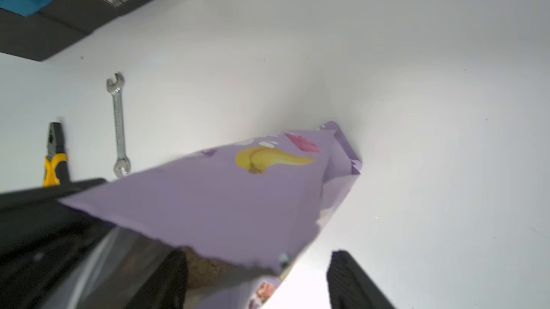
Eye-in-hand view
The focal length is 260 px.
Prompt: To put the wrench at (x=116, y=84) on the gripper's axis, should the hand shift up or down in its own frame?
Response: Down

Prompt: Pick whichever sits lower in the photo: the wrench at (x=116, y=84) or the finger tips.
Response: The finger tips

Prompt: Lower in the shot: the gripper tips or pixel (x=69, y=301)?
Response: Pixel (x=69, y=301)

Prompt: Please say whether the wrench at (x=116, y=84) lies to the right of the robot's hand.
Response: No

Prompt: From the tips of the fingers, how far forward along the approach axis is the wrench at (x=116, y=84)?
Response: Roughly 0.315 m

